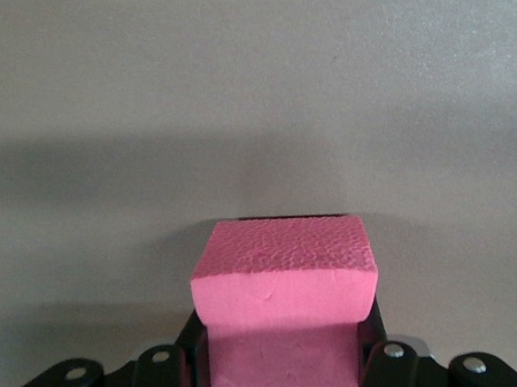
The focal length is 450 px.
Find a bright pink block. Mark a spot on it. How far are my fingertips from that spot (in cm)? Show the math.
Where the fingertips would meet: pixel (288, 312), depth ≈ 16.4 cm
Bright pink block: pixel (285, 286), depth ≈ 13.0 cm
Forward = object depth - fingertip depth = 13.0 - 16.4 = -3.4 cm
Right of the fingertips ≈ 0.1 cm
Down from the fingertips ≈ -2.0 cm
Straight-line distance = √(forward² + right² + down²) = √((-3.4)² + 0.1² + (-2.0)²) = 3.9 cm
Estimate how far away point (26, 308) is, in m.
0.203
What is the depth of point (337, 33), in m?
0.188
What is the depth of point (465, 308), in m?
0.205
